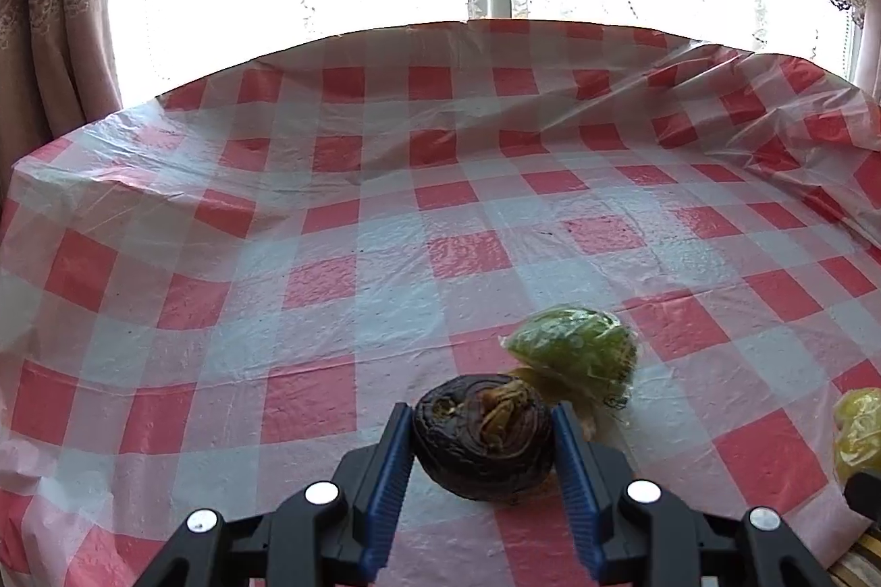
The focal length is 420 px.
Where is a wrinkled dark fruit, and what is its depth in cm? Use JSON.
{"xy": [481, 430], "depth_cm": 10.6}
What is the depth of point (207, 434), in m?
0.194
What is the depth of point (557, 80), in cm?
50.2
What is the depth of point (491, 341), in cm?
24.2
